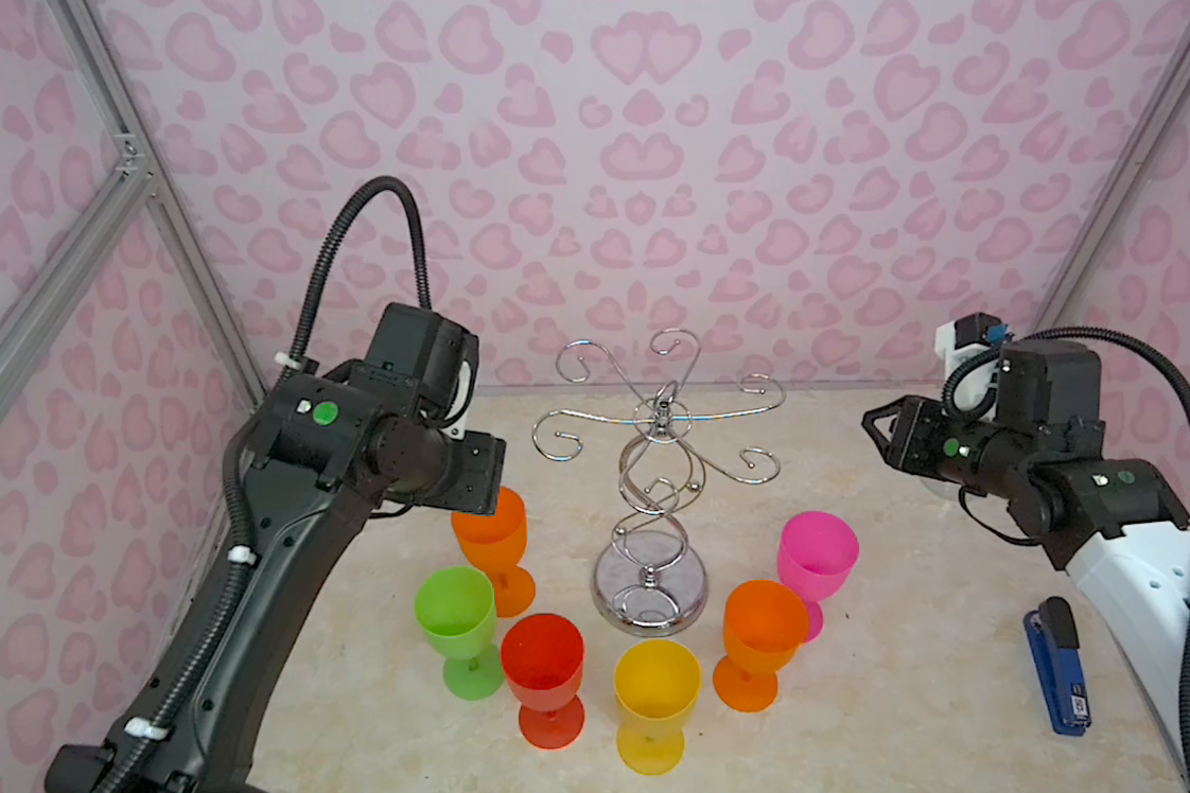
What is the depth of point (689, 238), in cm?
106.7
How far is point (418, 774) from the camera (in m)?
0.867
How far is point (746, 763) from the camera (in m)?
0.869
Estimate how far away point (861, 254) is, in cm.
108.6
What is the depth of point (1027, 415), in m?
0.587
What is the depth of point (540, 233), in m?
1.059
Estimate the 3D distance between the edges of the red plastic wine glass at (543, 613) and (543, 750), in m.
0.193
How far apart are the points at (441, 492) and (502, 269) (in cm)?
54.9
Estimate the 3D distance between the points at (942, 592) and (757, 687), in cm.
28.5
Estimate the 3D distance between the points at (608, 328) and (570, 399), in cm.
12.7
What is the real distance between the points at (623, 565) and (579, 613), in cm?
8.2
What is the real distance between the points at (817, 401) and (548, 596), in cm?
52.8
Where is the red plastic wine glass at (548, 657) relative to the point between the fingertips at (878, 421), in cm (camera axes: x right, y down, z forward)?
-32.7, 23.6, 1.0
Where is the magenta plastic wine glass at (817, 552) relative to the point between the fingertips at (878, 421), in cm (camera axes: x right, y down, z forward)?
-3.0, 14.4, 11.3
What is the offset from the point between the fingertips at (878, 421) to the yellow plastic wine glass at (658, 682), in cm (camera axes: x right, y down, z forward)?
-21.6, 26.6, 2.9
